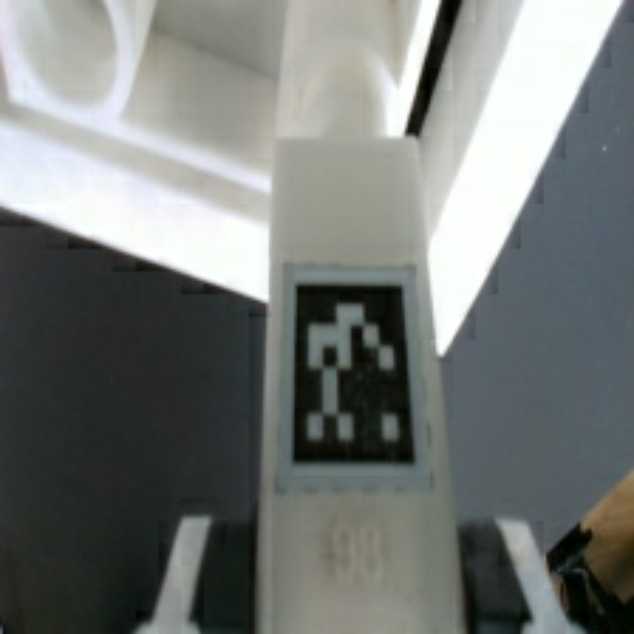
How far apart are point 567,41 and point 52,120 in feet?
0.441

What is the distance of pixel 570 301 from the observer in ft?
0.622

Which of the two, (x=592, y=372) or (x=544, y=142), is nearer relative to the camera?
(x=544, y=142)

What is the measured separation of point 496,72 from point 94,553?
338 mm

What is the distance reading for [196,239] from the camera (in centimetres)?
13.7

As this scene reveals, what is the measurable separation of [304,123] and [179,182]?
0.047 meters

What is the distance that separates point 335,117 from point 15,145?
94 millimetres

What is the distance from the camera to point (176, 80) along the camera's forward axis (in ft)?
0.445

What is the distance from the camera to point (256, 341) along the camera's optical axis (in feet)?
0.695

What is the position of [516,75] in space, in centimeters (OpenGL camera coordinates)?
(4.8, 3.3, -11.1)

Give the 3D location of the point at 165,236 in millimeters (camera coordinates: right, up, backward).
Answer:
(-48, 13, -137)

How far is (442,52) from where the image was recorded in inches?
5.43

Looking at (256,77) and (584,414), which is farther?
(584,414)

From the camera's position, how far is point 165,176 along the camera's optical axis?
0.422 ft

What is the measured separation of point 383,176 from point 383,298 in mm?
15

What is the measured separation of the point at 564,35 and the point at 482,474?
0.590 ft

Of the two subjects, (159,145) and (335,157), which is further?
(159,145)

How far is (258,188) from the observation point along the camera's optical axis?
13.3 cm

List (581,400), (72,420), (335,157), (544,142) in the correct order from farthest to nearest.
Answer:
(72,420)
(581,400)
(544,142)
(335,157)

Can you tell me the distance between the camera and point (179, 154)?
0.424 ft

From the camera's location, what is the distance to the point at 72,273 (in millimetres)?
195

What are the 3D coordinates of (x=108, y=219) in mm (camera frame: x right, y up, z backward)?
(-65, 16, -136)

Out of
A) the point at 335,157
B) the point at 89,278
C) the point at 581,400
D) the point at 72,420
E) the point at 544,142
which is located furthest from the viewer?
the point at 72,420
